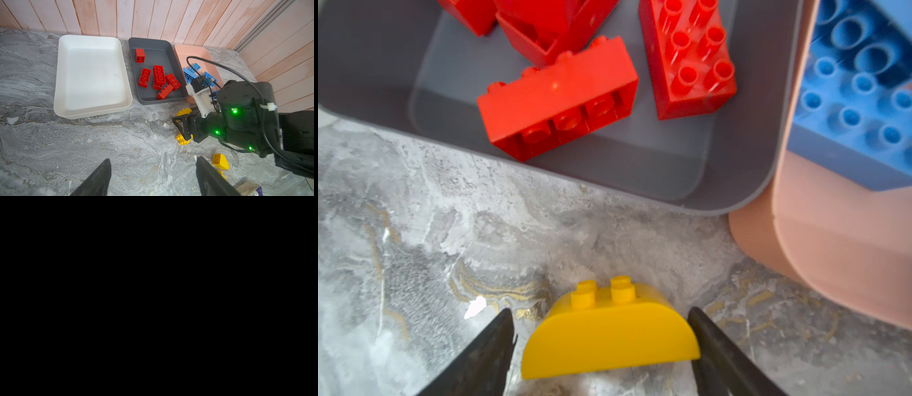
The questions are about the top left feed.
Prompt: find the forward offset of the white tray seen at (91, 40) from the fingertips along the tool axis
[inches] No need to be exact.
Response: 15 in

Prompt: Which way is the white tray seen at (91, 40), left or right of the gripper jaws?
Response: Left

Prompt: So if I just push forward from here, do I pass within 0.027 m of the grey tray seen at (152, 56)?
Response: No

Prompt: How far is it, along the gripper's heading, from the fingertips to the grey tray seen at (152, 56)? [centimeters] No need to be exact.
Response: 45 cm

